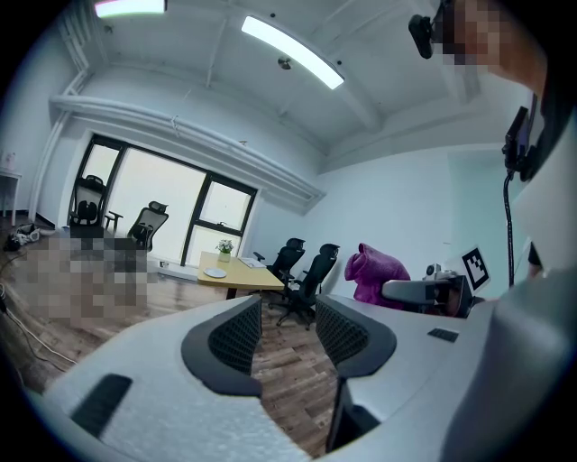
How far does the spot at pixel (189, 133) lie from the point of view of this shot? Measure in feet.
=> 4 feet.
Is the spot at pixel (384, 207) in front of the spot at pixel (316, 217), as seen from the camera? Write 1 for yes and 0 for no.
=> 1
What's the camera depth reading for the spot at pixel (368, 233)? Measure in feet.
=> 5 feet.
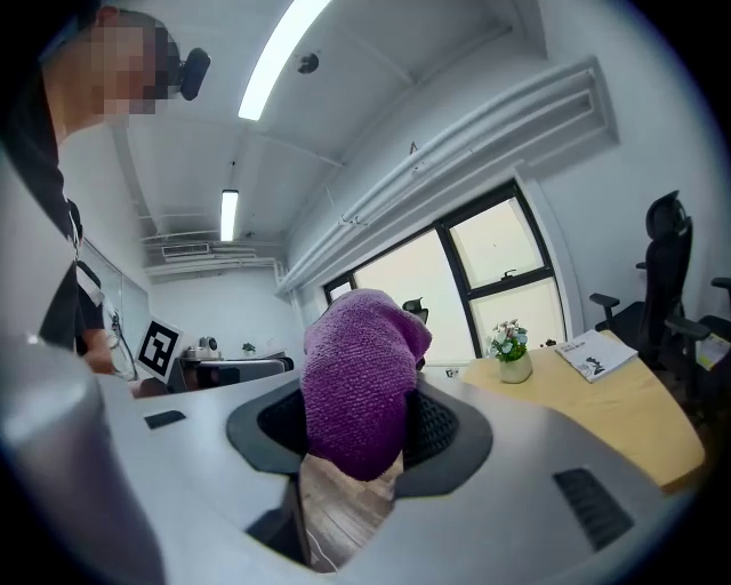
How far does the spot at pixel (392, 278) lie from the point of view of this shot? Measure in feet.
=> 8 feet.
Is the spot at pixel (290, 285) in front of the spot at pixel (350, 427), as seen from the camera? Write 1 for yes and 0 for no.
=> 0
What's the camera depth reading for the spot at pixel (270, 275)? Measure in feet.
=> 13 feet.
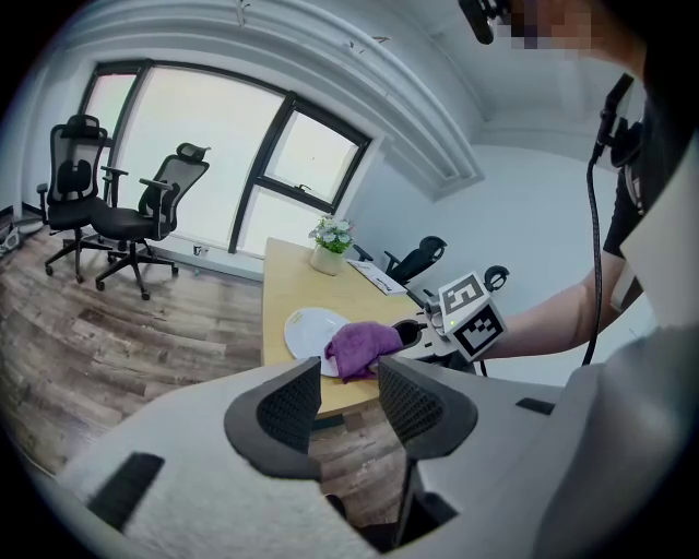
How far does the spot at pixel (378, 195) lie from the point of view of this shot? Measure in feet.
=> 5 feet.
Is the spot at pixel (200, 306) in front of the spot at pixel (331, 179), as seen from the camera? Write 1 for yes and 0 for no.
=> 1
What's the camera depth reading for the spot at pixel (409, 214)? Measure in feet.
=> 6 feet.
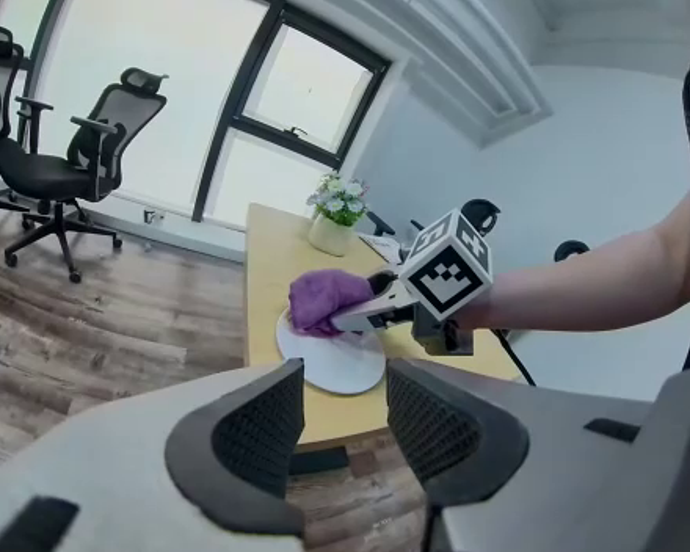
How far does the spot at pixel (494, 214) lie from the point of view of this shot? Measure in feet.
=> 4 feet.
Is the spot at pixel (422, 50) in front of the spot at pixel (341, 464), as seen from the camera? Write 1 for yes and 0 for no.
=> 0
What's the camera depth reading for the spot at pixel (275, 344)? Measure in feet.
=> 1 foot.
